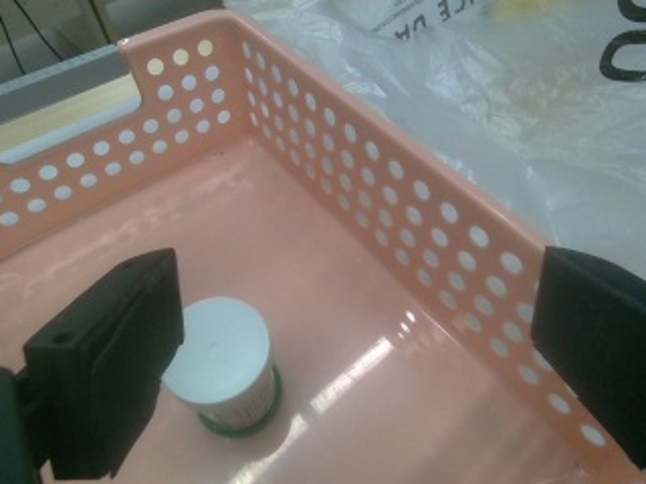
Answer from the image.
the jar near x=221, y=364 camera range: 15.2 cm
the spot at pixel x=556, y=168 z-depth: 27.7 cm
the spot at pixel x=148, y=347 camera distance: 7.9 cm
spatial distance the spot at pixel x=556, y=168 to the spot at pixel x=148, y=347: 27.5 cm
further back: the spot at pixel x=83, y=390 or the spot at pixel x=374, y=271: the spot at pixel x=374, y=271
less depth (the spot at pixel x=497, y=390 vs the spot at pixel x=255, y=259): the spot at pixel x=497, y=390
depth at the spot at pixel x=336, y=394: 20.3 cm
